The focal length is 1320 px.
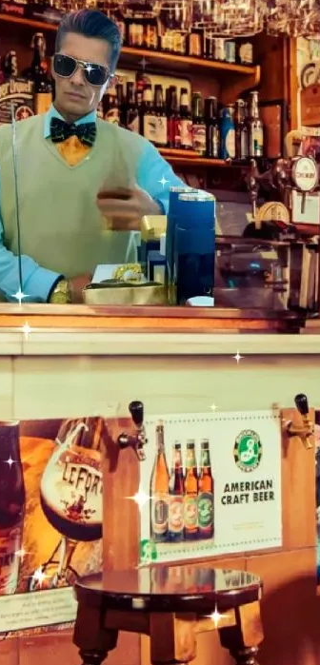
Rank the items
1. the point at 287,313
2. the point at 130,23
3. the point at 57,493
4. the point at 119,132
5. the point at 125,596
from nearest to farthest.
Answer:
1. the point at 125,596
2. the point at 57,493
3. the point at 287,313
4. the point at 119,132
5. the point at 130,23

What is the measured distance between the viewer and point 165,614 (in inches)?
80.0

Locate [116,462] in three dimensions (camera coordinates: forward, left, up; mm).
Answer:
(2595, 86, -258)

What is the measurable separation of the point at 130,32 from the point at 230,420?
10.5ft

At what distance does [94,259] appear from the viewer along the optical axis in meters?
3.63

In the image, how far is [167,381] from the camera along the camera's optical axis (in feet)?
8.86

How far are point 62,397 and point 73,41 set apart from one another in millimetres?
1582

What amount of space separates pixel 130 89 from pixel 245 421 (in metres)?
3.10

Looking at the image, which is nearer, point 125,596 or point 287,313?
point 125,596

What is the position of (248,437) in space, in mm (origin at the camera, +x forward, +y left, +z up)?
(2829, -189, -225)

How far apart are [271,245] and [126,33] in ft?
7.44

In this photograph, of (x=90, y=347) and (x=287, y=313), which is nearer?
(x=90, y=347)

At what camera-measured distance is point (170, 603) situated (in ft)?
6.62

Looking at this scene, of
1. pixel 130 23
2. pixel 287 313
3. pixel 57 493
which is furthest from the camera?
pixel 130 23

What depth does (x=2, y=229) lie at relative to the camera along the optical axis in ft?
11.5

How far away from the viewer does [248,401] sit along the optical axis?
2.84 metres

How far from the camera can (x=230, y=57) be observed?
19.9ft

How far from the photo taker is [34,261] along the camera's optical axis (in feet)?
11.8

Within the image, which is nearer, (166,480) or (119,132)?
(166,480)

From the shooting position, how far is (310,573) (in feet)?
9.65

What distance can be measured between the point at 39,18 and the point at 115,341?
2969 mm

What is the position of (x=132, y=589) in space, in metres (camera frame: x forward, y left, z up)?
(2.09, 0.04, -0.41)

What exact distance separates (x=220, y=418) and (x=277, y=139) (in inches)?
142
